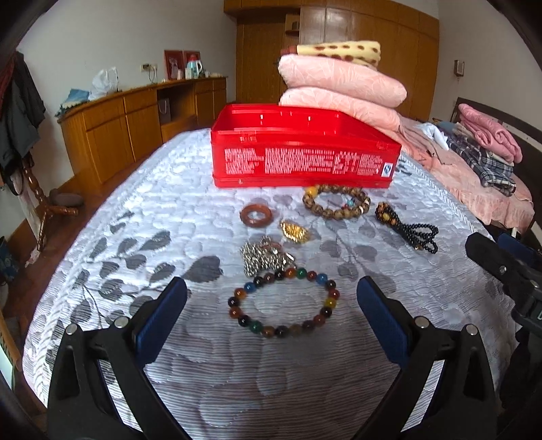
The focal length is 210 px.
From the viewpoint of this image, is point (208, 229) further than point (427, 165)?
No

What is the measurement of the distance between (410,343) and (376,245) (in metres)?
0.133

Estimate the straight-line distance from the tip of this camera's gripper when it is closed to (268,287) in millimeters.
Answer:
13

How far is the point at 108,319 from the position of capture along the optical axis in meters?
0.101

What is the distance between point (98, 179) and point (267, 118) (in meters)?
1.397

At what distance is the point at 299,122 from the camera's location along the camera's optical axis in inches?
15.90

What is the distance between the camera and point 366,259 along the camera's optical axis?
16.2 centimetres

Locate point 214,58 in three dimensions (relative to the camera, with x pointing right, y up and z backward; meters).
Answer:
(-0.948, 2.687, -2.522)

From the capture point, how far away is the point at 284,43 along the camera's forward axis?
8.688ft

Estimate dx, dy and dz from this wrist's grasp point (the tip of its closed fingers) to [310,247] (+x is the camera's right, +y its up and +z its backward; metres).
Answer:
(0.031, 0.014, -0.039)

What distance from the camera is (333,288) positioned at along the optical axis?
0.442 feet

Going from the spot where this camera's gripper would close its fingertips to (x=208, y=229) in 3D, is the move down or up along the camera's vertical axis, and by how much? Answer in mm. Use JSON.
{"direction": "up", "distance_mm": 29}

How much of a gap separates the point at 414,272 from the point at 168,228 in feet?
0.744

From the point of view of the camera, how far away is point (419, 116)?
2480 mm

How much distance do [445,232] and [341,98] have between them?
0.897 meters

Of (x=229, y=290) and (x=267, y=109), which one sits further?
(x=267, y=109)

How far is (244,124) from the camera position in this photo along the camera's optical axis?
391 mm

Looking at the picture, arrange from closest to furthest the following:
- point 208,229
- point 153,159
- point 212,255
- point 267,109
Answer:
1. point 212,255
2. point 208,229
3. point 153,159
4. point 267,109

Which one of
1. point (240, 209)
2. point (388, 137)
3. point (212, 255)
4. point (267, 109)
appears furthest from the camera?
point (267, 109)

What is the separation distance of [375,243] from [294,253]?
0.260 ft

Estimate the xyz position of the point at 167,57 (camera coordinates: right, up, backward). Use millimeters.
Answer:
(-1248, 1963, -1655)

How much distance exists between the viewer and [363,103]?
2.716 ft

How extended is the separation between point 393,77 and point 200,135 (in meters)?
3.483

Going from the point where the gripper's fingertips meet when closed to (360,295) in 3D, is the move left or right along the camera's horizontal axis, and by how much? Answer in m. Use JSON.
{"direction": "right", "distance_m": 0.050}

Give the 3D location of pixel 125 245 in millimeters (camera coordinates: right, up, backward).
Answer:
(-135, -22, -157)

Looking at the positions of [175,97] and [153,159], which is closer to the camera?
[153,159]

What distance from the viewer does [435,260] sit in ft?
0.521
